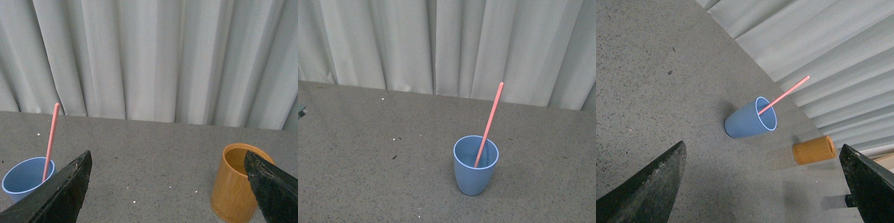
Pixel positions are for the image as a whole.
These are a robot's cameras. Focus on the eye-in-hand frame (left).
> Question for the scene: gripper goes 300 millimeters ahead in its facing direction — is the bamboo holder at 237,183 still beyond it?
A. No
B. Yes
A
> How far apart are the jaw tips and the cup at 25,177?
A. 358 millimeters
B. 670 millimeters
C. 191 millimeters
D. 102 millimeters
A
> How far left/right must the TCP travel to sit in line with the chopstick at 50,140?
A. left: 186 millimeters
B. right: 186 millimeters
A
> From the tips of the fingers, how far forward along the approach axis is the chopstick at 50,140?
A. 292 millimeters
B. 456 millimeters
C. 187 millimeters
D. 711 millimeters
C
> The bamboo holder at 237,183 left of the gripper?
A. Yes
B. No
B
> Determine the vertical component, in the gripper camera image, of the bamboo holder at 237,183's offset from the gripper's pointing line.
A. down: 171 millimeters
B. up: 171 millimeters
A
